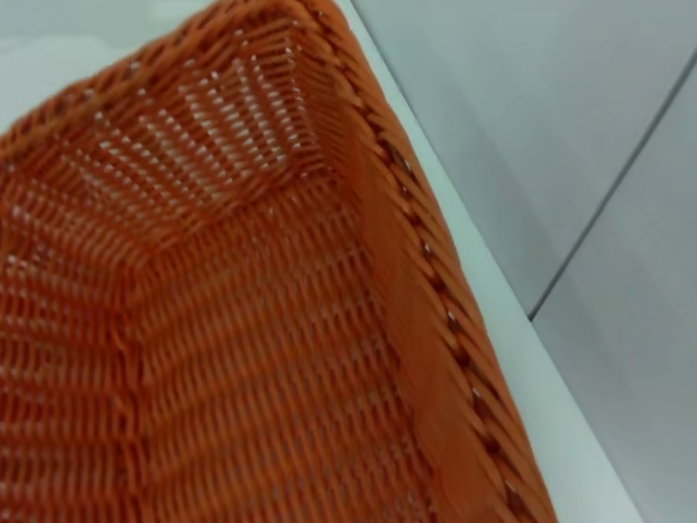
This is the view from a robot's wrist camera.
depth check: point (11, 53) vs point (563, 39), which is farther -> point (11, 53)
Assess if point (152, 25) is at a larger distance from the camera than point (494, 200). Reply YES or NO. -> YES
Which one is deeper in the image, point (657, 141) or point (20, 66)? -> point (20, 66)
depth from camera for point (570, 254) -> 0.329 meters
